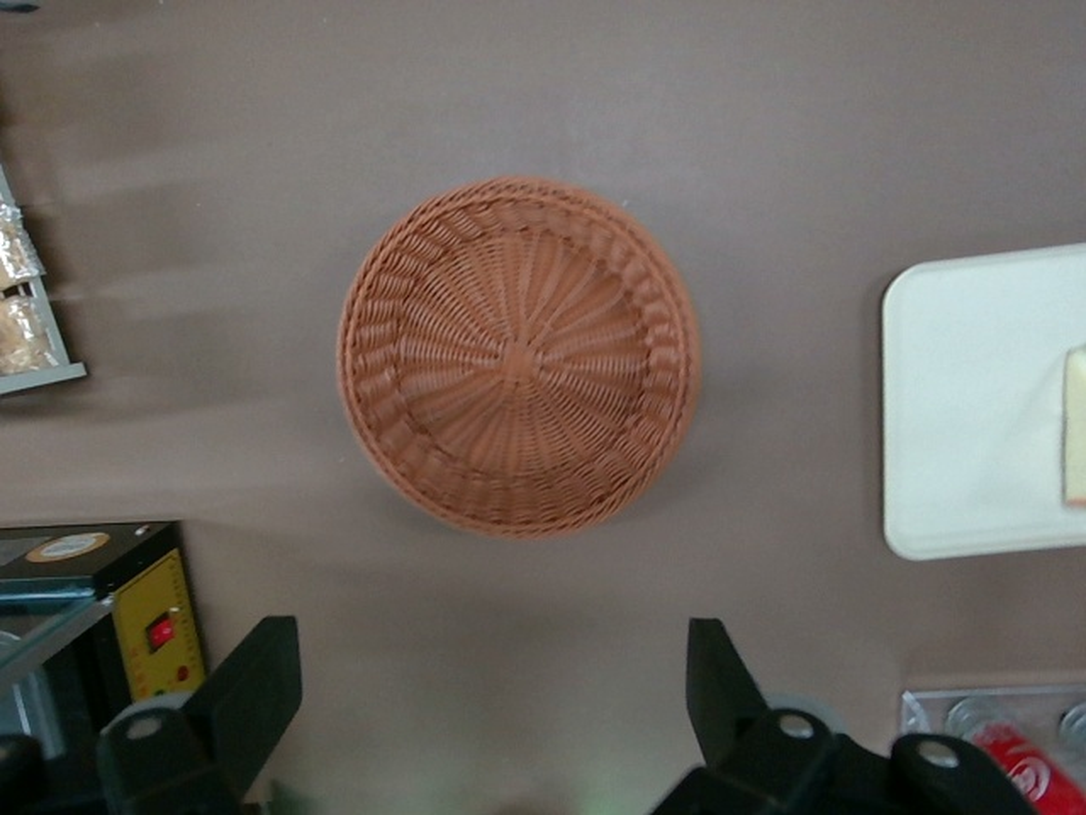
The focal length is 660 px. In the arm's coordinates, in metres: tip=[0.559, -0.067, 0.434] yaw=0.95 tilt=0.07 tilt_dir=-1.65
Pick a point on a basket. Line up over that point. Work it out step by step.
Basket: at (518, 359)
Spot straight below the gripper: (558, 380)
Error right in the image ≈ -0.035 m
Error up in the image ≈ 0.019 m
Image right, in the arm's axes = (cos(yaw), sin(yaw)) = (cos(0.95), sin(0.95)) = (0.582, 0.813)
Image up, in the arm's axes = (-sin(yaw), cos(yaw)) = (-0.813, 0.582)
Move = error right * image right + error up * image up = -0.035 * (0.582, 0.813) + 0.019 * (-0.813, 0.582) = (-0.036, -0.017) m
Target = tip + move = (0.559, -0.067) + (-0.036, -0.017) = (0.523, -0.084) m
Length of the move = sqrt((-0.036)^2 + (-0.017)^2) = 0.040 m
Lined up already (within 0.02 m)? 0.040 >= 0.02, so no
